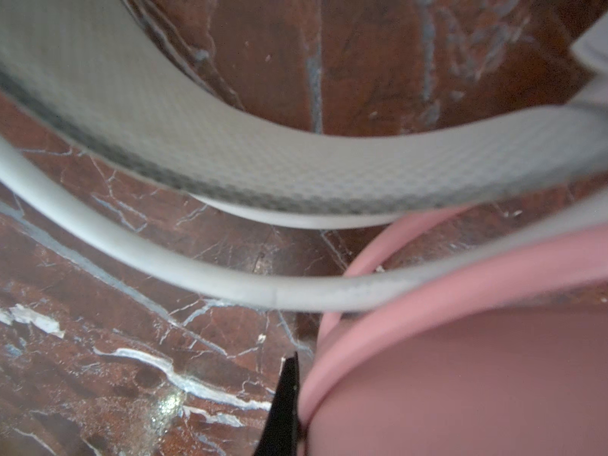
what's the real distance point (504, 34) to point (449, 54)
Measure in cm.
The estimated distance from point (449, 54) to point (504, 34) is 1.2 centimetres.
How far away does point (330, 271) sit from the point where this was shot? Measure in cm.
In camera coordinates, point (330, 271) has a depth of 9.4 centimetres.
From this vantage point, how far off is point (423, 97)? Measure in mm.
Relative to the camera, point (423, 97) sits at a depth of 71 millimetres.
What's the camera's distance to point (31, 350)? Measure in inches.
The z-distance from the camera to point (31, 350) is 5.7 inches.
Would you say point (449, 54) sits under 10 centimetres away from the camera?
yes
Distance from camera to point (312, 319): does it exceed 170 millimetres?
no
